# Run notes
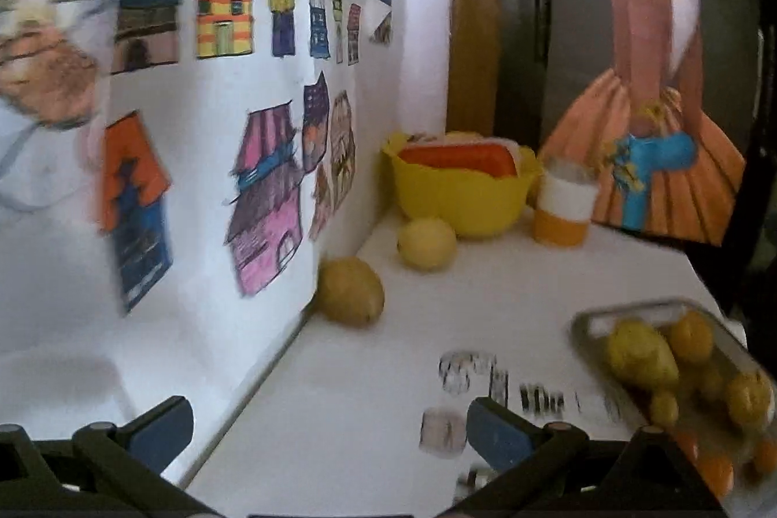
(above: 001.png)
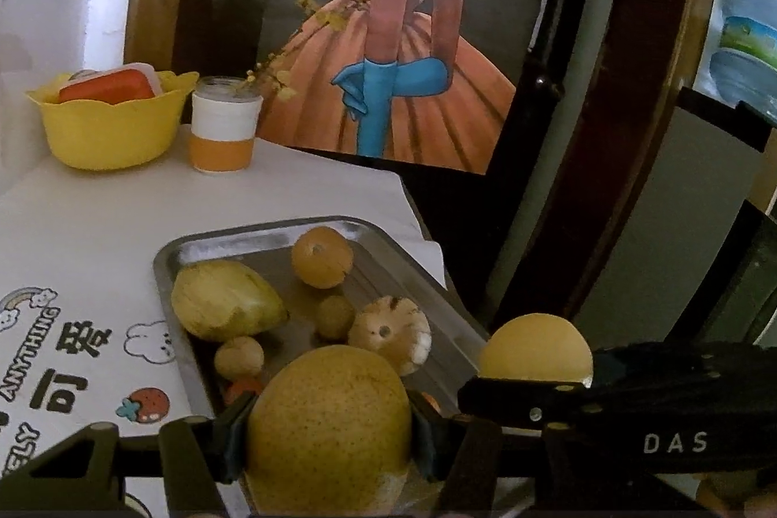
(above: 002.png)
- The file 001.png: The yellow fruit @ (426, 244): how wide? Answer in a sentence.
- I'd put it at 64 millimetres.
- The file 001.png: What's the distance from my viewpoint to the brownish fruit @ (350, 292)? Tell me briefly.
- About 342 millimetres from the camera.
